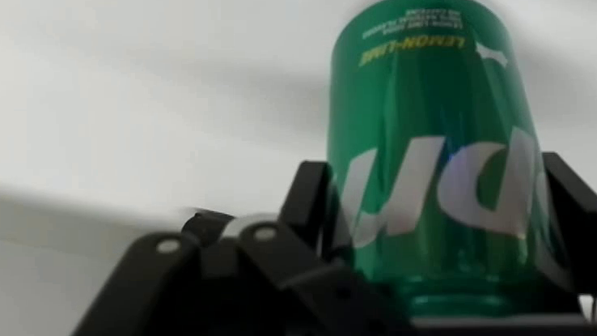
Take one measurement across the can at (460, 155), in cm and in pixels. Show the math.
Real size ≈ 5.2 cm
Endpoints: (331, 185), (536, 138)
Apparent size = √((536 - 331)² + (185 - 138)²) = 210 px
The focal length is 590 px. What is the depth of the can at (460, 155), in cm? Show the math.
Depth = focal length · real size / apparent size = 590 · 5.2 / 210 = 14.6 cm
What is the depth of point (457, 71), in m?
0.150
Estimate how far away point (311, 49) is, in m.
0.213
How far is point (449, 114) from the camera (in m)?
0.141
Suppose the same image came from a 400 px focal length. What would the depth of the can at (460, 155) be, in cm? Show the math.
Depth = focal length · real size / apparent size = 400 · 5.2 / 210 = 9.9 cm
